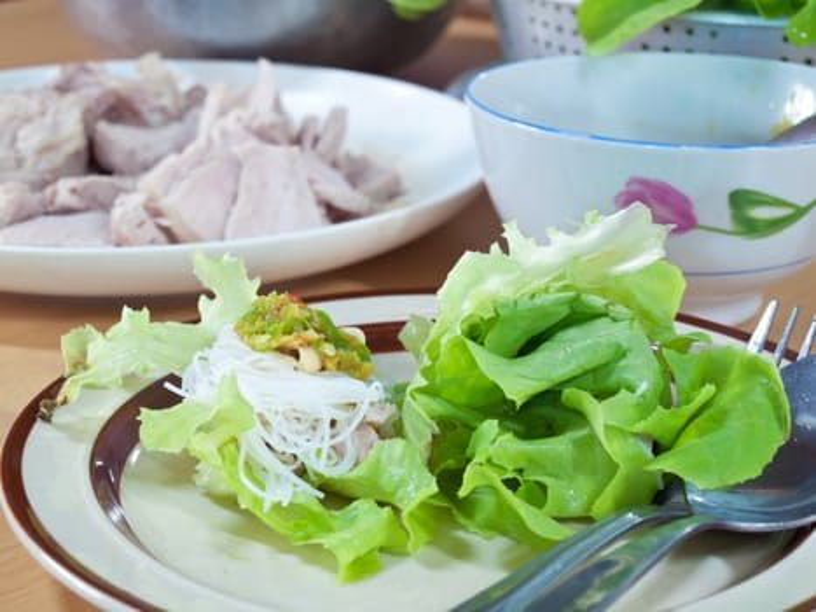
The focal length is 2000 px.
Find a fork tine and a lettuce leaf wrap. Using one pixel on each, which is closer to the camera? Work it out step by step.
Fork tine: at (785, 336), depth ~ 57.4 cm
Lettuce leaf wrap: at (577, 383), depth ~ 51.8 cm
Comparison: 51.8 < 57.4
Closer: lettuce leaf wrap
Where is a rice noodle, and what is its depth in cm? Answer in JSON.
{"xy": [285, 415], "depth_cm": 52.5}
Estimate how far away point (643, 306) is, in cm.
55.0
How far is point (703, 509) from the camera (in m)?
0.49
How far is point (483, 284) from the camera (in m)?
0.53
